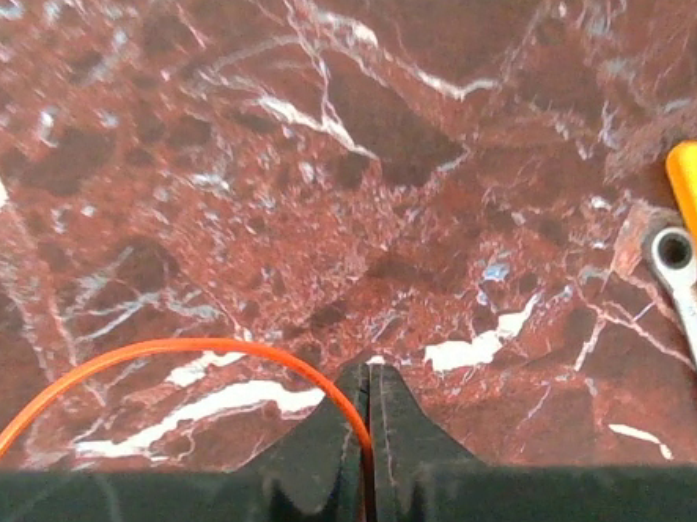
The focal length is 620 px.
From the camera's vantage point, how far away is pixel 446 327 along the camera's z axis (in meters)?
0.256

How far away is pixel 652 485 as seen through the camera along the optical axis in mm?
32

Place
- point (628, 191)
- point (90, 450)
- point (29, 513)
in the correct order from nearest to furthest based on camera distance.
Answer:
point (29, 513) < point (90, 450) < point (628, 191)

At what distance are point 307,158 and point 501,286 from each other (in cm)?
9.8

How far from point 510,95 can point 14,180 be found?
208 mm

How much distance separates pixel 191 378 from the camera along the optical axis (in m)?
0.247

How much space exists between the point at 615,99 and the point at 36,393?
27.3 cm

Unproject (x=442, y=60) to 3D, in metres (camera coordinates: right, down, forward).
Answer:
(0.041, -0.086, 0.271)

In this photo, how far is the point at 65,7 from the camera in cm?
26.3

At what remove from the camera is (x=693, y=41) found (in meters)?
0.281

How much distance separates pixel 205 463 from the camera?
0.797 ft

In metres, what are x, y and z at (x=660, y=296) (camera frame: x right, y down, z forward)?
(0.137, 0.016, 0.264)

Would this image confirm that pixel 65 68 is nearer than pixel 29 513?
No

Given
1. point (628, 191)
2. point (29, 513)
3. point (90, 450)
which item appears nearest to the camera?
point (29, 513)

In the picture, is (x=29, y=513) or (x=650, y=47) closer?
(x=29, y=513)

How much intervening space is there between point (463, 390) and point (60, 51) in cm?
21.6

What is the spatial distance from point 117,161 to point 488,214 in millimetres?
155

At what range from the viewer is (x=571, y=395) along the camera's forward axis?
256mm

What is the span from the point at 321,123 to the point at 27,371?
154mm

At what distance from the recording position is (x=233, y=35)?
0.266 m

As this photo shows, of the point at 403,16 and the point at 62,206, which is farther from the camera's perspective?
the point at 403,16

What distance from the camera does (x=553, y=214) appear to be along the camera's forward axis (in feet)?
0.871

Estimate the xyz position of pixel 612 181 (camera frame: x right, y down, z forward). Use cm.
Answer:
(11.7, -3.5, 26.9)
